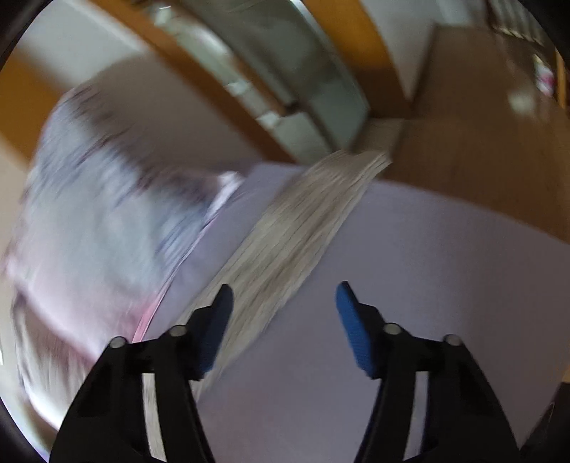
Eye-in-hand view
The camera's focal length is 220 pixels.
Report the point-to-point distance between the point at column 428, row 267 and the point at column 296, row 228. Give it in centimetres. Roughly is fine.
roughly 14 cm
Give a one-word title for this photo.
Reaching
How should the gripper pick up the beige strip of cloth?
Pinch a raised fold of the cloth gently and lift it slowly so it doesn't drag other fabric along.
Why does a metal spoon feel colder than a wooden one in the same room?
Metal conducts heat away from your hand faster than wood does.
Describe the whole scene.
A dark two-fingered gripper reaches over a greyish-purple surface with a strip of beige cloth lying on it. Pale, patterned fabric is bunched up on the left, and the view is tilted. A brown floor and blurry furniture are in the background.
